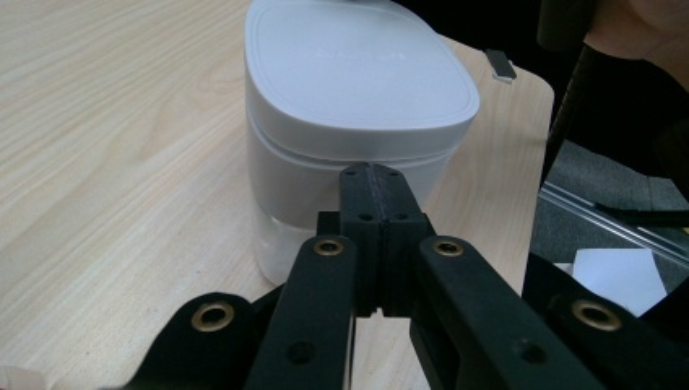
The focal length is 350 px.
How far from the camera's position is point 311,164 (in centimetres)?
10.4

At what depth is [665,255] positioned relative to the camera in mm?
1065

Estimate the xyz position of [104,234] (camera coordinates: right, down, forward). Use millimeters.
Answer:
(-126, 21, 184)

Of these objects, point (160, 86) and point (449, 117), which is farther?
point (160, 86)

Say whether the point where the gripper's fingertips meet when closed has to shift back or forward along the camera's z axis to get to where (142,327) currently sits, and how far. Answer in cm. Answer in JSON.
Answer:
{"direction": "forward", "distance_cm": 5.0}

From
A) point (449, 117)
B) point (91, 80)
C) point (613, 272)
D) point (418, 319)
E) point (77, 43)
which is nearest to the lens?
point (418, 319)

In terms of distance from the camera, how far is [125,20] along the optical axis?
29.9cm

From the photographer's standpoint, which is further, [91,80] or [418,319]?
[91,80]

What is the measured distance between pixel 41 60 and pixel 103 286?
19.3cm

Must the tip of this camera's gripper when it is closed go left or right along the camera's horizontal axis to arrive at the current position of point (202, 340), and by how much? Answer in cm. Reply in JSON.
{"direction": "left", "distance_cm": 3.2}

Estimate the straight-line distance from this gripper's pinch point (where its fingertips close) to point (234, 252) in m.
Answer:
0.110

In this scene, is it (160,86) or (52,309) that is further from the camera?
(160,86)

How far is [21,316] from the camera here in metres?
0.156

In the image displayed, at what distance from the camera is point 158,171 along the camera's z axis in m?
0.214

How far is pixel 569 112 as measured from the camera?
0.273 meters

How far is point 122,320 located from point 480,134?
0.273 meters

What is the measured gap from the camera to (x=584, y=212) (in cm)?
112.3

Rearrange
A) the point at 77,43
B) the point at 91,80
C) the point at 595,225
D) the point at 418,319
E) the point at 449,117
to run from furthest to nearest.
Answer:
the point at 595,225 > the point at 77,43 > the point at 91,80 > the point at 449,117 > the point at 418,319

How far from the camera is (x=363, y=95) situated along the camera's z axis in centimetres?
10.5

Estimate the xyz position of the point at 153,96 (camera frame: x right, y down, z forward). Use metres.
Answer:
(-0.137, -0.071, 0.251)

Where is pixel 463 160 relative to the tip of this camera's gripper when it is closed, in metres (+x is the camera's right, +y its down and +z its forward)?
(0.081, -0.029, 0.157)

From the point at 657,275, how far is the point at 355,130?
1101 mm

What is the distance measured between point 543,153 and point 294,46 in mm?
253

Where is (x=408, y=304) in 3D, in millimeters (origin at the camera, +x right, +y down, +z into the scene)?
(15, 25, 81)

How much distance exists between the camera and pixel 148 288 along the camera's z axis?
173 millimetres

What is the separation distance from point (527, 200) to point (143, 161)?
0.261 meters

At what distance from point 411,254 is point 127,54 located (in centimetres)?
29.7
